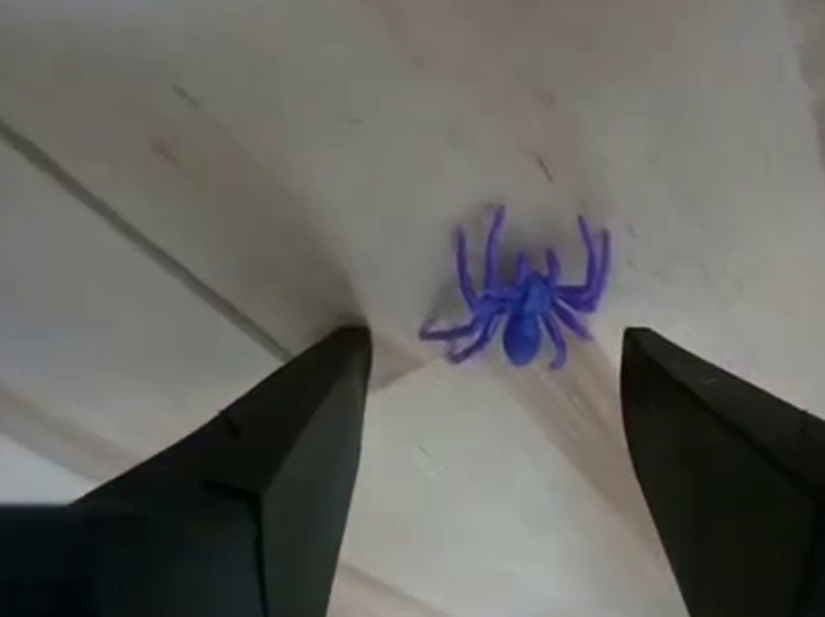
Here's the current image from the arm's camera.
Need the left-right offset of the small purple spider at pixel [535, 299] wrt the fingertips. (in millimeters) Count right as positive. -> 5
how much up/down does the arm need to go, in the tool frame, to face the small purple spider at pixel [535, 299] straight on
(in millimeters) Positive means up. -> 11
